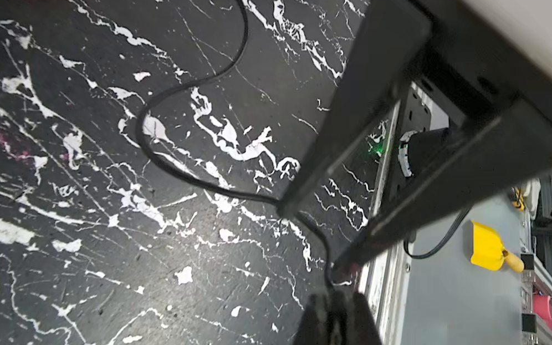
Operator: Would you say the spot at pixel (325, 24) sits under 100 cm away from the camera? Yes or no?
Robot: yes
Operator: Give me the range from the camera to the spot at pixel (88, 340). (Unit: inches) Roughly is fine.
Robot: 10 in
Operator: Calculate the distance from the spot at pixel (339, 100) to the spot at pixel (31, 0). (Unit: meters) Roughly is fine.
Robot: 0.22 m
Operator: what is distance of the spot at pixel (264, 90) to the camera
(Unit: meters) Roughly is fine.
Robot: 0.35 m
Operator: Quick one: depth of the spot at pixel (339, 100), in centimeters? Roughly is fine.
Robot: 11 cm
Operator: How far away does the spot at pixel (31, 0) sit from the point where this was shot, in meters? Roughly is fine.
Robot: 0.24 m
